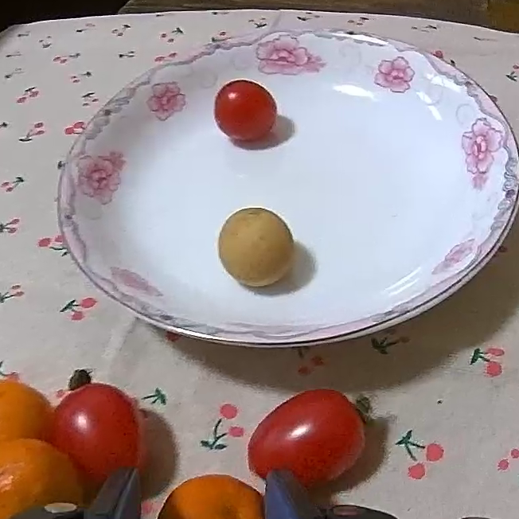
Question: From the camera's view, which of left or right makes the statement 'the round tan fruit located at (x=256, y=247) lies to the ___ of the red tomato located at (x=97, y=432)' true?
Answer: right

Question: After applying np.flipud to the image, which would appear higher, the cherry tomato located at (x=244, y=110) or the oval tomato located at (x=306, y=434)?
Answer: the oval tomato

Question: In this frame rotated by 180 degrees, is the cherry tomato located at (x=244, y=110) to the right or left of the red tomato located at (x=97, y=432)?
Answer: left

